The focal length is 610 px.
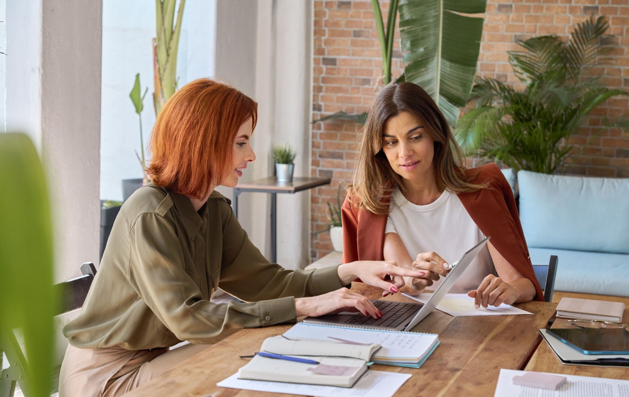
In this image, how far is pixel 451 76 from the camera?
133 inches

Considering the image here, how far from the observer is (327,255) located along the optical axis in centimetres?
490

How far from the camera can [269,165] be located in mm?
5059

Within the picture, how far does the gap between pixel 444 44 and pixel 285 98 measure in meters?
2.00

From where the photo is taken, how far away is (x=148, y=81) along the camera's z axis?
5531mm

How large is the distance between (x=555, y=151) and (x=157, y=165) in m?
3.73

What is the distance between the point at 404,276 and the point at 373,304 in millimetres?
110

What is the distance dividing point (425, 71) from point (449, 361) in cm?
249

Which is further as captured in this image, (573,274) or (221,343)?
(573,274)

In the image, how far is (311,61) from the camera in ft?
17.5

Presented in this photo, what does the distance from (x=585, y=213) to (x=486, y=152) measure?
0.88 meters

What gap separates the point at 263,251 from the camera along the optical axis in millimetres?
5047

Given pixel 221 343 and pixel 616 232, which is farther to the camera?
pixel 616 232

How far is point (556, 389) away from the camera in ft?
3.35

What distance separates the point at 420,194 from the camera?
2203mm

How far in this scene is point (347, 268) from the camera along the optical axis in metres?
1.70

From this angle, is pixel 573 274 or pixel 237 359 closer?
pixel 237 359

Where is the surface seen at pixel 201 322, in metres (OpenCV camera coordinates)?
(-0.24, 0.27, 1.31)

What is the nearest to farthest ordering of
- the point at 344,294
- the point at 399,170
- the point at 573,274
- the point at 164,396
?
the point at 164,396 < the point at 344,294 < the point at 399,170 < the point at 573,274

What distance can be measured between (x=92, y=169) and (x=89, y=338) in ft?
4.75

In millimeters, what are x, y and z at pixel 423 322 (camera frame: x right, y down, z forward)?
(260, 298, 1456)

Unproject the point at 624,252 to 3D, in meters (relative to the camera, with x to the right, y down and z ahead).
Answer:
(2.04, 0.35, 4.01)

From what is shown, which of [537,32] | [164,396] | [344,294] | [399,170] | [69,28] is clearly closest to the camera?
[164,396]
